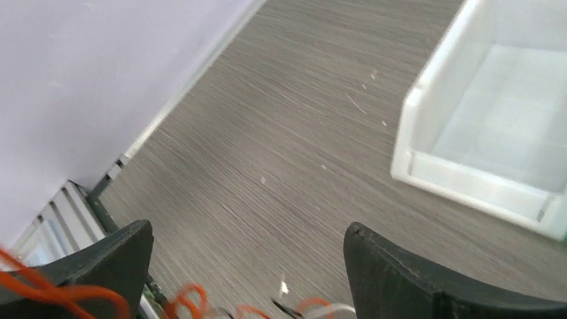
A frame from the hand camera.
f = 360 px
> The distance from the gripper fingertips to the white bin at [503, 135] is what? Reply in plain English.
The distance from the fingertips to the white bin is 26.8 centimeters.
